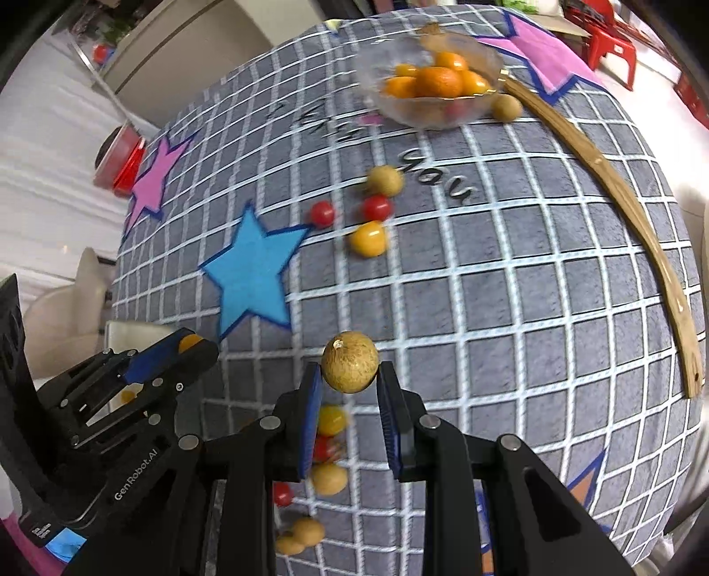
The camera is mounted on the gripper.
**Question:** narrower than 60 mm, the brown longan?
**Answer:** Yes.

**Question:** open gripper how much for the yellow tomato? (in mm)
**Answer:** 26 mm.

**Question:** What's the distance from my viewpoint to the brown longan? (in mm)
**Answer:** 109 mm.

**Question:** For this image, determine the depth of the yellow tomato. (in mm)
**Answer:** 175 mm.

